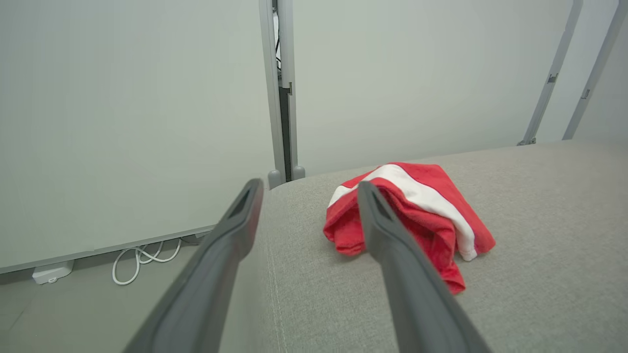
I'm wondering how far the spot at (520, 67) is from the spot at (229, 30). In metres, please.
~1.004 metres
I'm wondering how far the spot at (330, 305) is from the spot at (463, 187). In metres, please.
~0.312 metres
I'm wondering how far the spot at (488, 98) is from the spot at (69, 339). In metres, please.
~1.455 metres
